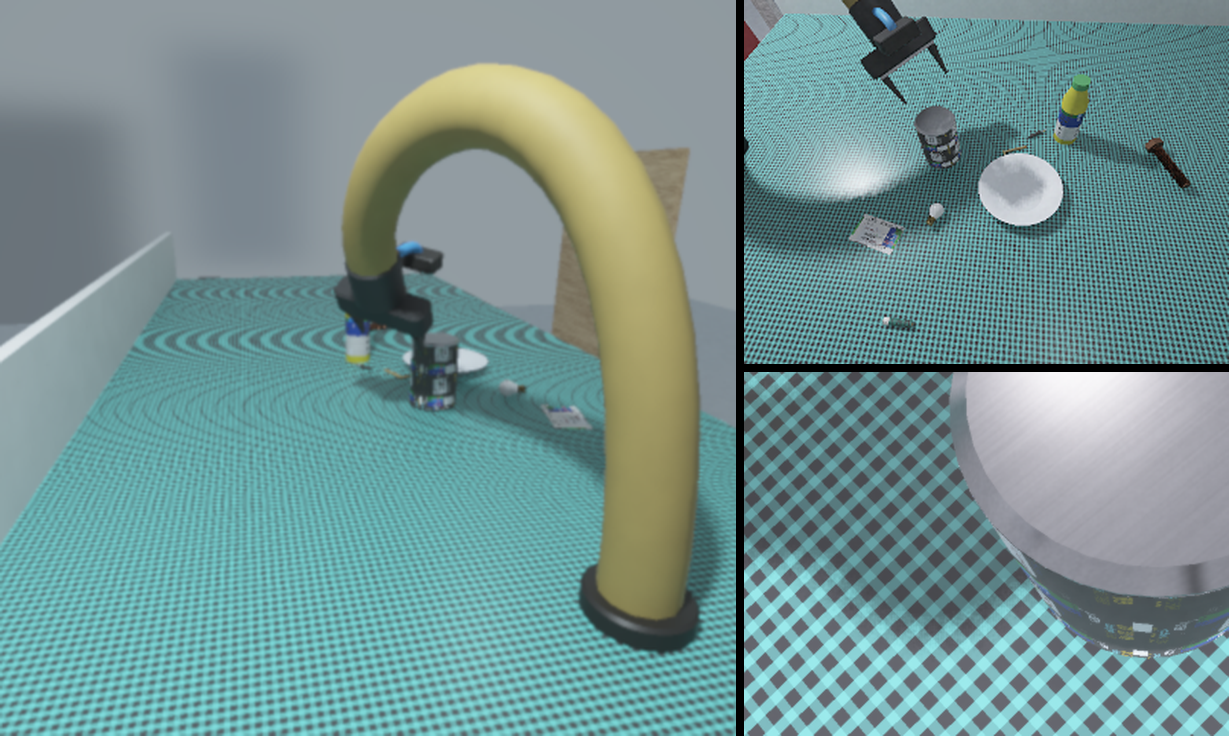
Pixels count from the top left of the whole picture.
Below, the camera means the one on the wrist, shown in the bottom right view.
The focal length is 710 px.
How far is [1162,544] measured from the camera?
113 mm

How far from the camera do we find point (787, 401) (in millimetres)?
264

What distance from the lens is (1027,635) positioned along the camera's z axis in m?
0.225

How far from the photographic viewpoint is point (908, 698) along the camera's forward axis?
22.8 centimetres

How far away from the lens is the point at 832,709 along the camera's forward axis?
23.2 centimetres

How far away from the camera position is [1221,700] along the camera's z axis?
8.24 inches

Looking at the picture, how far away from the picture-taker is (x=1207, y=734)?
8.19 inches
